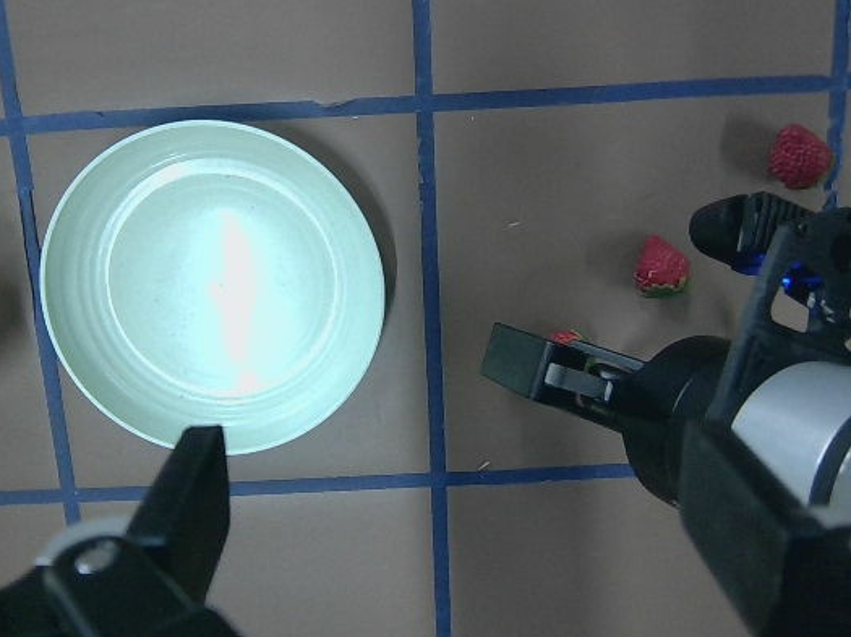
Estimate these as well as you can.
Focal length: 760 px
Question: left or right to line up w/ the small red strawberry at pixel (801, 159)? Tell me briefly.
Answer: I'd say right.

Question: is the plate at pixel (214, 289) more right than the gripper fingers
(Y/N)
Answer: N.

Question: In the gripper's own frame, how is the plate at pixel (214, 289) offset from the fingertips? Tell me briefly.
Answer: Move 12.9 cm left, 4.3 cm down and 29.3 cm forward.

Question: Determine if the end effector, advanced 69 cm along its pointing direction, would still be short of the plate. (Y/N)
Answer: N.

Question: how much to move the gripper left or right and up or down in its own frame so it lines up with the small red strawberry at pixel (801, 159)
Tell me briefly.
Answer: Shift 20.5 cm right and 3.7 cm up.

